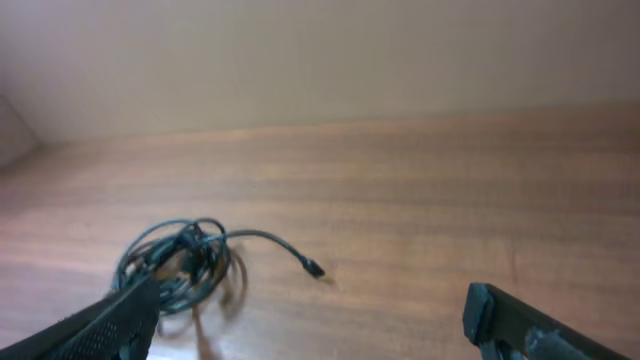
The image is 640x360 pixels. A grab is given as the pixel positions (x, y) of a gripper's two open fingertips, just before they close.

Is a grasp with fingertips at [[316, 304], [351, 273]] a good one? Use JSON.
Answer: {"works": false, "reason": "misses"}

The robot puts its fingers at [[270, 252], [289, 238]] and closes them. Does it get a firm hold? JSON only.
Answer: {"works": false, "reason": "slips"}

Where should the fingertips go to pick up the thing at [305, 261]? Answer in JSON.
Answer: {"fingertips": [[289, 269], [309, 253]]}

